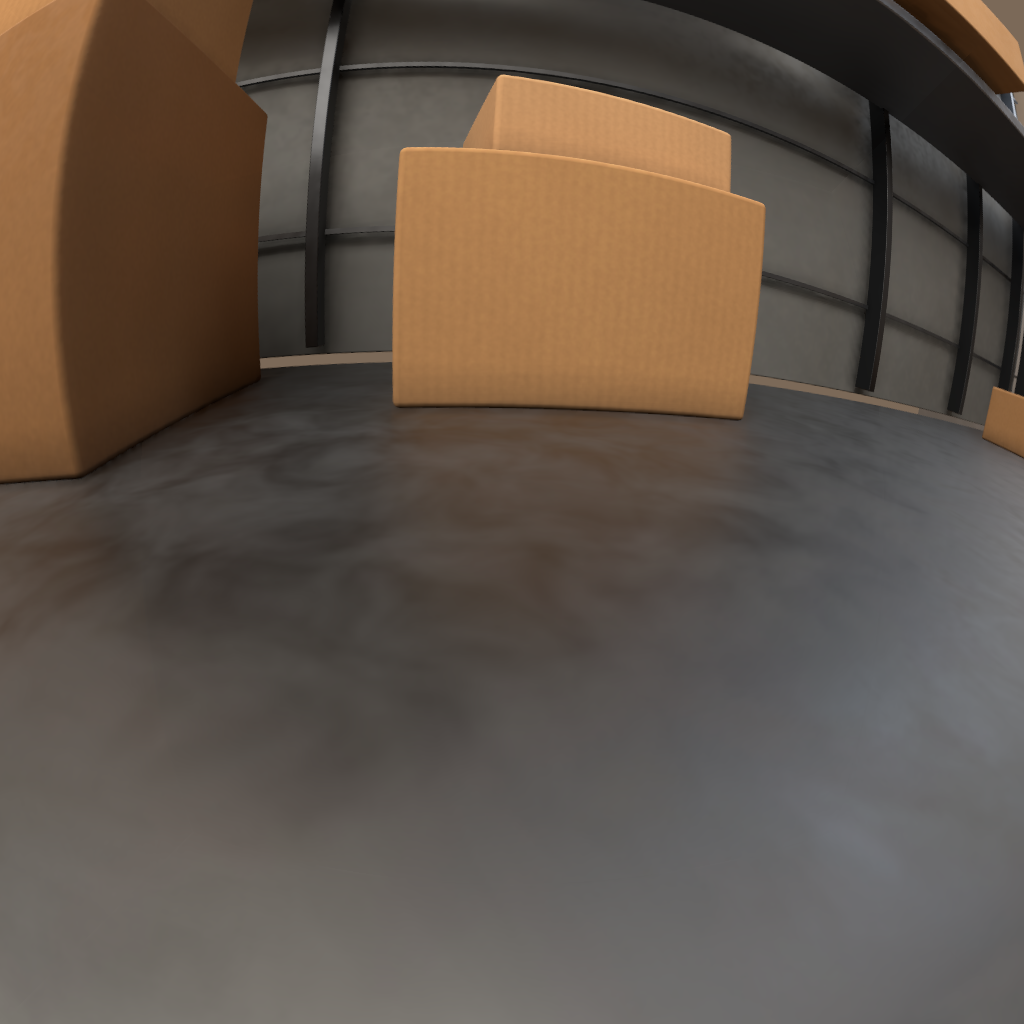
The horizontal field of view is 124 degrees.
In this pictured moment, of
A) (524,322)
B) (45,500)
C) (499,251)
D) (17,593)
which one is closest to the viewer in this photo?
(17,593)

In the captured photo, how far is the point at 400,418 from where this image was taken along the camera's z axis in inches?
13.63

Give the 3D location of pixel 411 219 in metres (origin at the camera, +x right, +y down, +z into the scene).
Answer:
(-0.077, -0.225, 0.311)

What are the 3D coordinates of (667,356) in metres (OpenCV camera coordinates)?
(0.136, -0.136, 0.385)

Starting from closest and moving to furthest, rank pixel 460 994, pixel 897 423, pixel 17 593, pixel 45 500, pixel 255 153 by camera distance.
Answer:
pixel 460 994
pixel 17 593
pixel 45 500
pixel 255 153
pixel 897 423

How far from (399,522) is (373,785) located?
0.390ft

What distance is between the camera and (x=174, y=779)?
70 mm

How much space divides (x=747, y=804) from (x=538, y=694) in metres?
0.054

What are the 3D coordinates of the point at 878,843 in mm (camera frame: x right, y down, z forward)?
(75, 68, 59)

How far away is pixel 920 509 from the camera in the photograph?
23.7 cm

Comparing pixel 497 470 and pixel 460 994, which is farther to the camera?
pixel 497 470

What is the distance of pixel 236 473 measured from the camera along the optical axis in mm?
229

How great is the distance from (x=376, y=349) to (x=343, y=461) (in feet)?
2.191

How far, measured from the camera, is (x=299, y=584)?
5.54 inches

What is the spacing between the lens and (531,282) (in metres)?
0.346

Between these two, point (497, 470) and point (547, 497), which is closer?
point (547, 497)

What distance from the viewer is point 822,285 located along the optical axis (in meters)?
0.879

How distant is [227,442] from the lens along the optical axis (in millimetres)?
282

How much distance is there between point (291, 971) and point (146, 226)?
1.386 ft

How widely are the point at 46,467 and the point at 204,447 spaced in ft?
0.392

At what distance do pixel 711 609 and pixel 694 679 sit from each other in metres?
0.035

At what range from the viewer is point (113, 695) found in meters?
0.084

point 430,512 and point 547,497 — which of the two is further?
point 547,497
